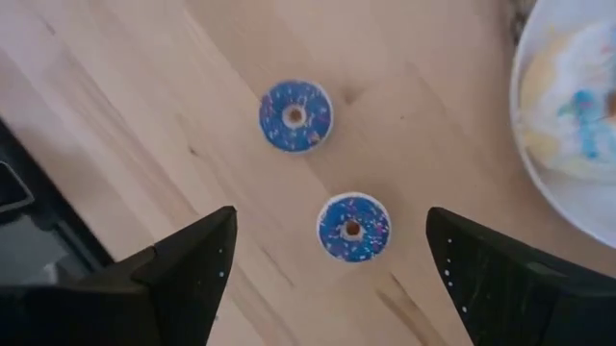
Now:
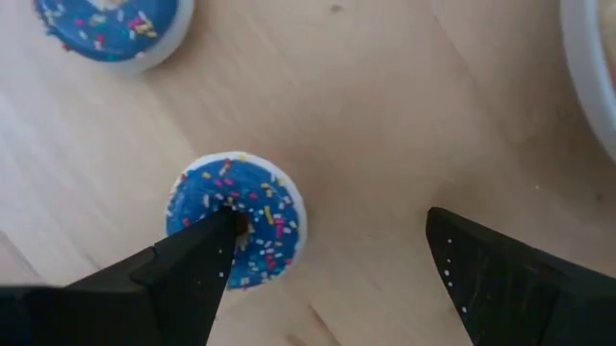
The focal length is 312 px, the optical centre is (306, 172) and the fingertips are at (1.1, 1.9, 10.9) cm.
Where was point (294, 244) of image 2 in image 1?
[387, 237]
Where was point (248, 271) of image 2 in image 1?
[364, 252]
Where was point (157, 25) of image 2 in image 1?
[320, 135]
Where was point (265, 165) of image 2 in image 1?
[370, 199]
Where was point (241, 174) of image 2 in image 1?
[360, 204]
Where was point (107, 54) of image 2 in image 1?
[296, 149]
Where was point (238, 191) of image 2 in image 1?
[358, 212]
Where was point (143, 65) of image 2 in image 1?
[308, 152]
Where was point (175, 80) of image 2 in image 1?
[318, 156]
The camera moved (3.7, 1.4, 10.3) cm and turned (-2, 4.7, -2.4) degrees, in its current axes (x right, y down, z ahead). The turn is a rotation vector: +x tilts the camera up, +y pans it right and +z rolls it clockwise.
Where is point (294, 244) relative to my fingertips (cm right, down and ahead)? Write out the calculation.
In image 1: (387, 237)
Lens distortion: small
Corrected for the turn = (387, 237) rotated by (2, -4.7, 2.4) degrees = (357, 227)
Shift in x = 357 - 294 = 63 px
Pixels from centre = 357 - 306 = 51 px
Depth = (focal length * move right - pixels from centre * move ahead) / shift = (312 * 3.7 - 51 * 10.3) / 63 = (1154.4 - 525.3) / 63 = 629.1 / 63 = 10.0 cm
Right of the camera = (x - centre x) * depth / focal length = (294 - 306) * 10.0 / 312 = -0.4 cm
Down from the camera = (y - centre y) * depth / focal length = (244 - 172) * 10.0 / 312 = 2.3 cm
Offset = (right, down, depth) - fingertips = (-0.4, 2.3, 10.0) - (1.1, 1.9, 10.9) = (-1.5, 0.4, -0.9) cm
Would the fingertips close on that exact spot? yes
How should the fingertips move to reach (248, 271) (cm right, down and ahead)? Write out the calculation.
In image 1: (364, 252)
Lens distortion: small
Corrected for the turn = (364, 252) rotated by (2, -4.7, 2.4) degrees = (334, 241)
Shift in x = 334 - 248 = 86 px
Pixels from centre = 334 - 306 = 28 px
Depth = (focal length * move right - pixels from centre * move ahead) / shift = (312 * 3.7 - 28 * 10.3) / 86 = (1154.4 - 288.4) / 86 = 866 / 86 = 10.1 cm
Right of the camera = (x - centre x) * depth / focal length = (248 - 306) * 10.1 / 312 = -1.9 cm
Down from the camera = (y - centre y) * depth / focal length = (271 - 172) * 10.1 / 312 = 3.2 cm
Offset = (right, down, depth) - fingertips = (-1.9, 3.2, 10.1) - (1.1, 1.9, 10.9) = (-3.0, 1.3, -0.8) cm
Would the fingertips close on that exact spot? maybe
